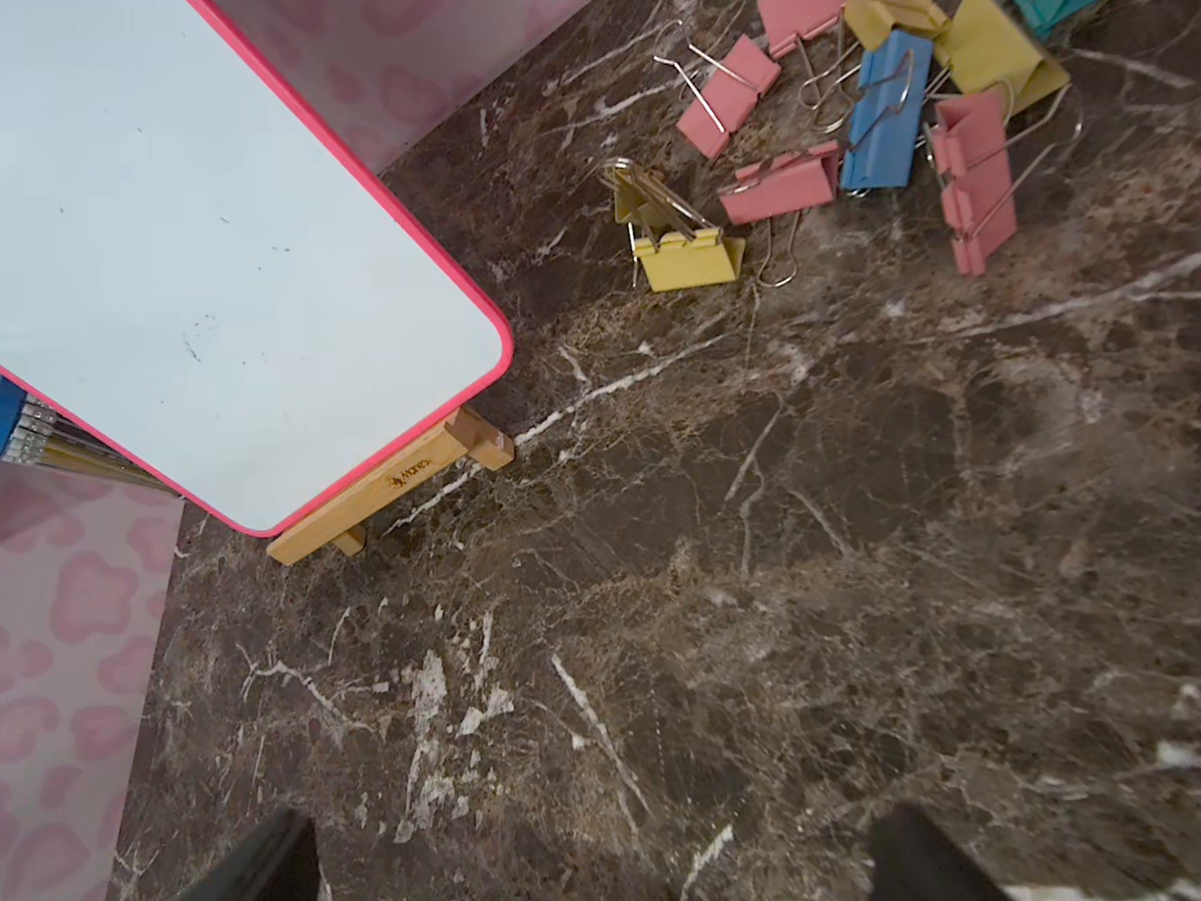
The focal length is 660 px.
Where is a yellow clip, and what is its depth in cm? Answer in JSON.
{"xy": [991, 55], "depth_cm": 25.4}
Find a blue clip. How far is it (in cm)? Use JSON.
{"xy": [893, 79], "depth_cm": 26.8}
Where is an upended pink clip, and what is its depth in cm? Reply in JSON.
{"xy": [742, 79], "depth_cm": 33.5}
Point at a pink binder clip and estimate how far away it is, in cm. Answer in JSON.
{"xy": [781, 185], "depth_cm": 30.0}
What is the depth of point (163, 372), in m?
0.388
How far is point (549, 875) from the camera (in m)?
0.313
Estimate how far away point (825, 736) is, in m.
0.248
